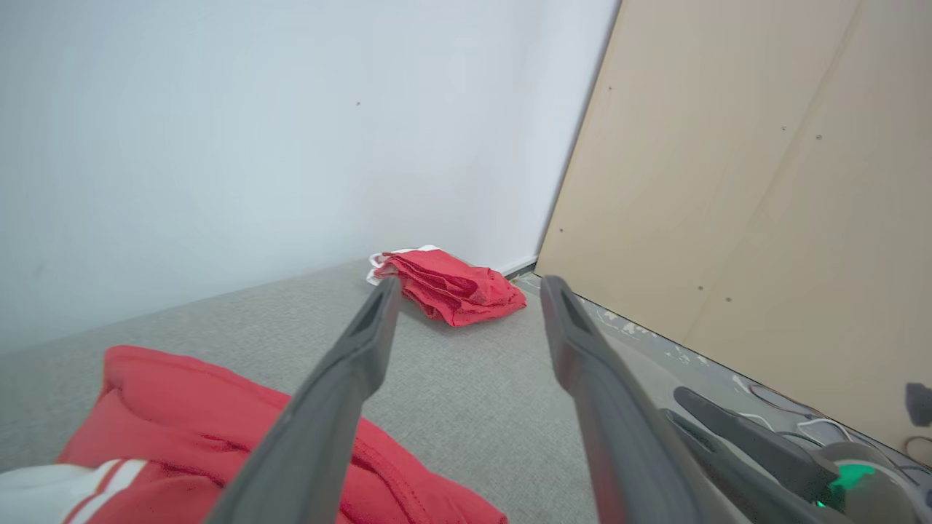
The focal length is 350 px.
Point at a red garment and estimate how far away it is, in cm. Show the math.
Position in the image: (464, 293)
Endpoints: (385, 264), (512, 312)
Apparent span = sqrt((512 - 385)^2 + (312 - 264)^2) = 136 px
Real span: about 16.2 cm
Distance from the camera = focal length * real span / apparent span = 350 * 16.2 / 136 = 41.7 cm
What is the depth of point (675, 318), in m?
1.341
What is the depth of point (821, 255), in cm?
108.0
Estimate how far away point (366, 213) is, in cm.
67.3
